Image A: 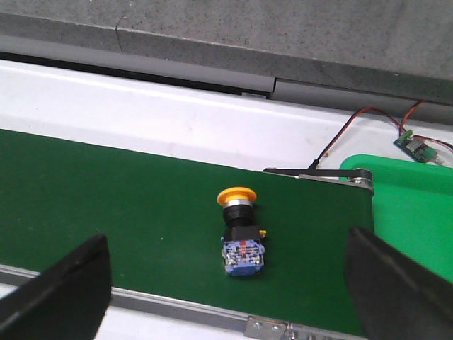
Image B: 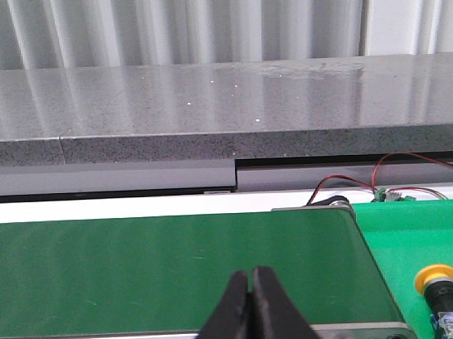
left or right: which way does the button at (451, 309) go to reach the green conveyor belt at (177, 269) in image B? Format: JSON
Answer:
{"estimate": "left"}
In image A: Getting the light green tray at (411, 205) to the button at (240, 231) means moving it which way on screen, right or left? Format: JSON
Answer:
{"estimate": "left"}
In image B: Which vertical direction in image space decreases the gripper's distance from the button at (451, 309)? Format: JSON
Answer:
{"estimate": "down"}
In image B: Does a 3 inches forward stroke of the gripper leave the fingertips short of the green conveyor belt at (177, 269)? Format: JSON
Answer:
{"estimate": true}
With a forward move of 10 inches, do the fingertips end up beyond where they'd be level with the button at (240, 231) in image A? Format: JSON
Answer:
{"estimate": true}
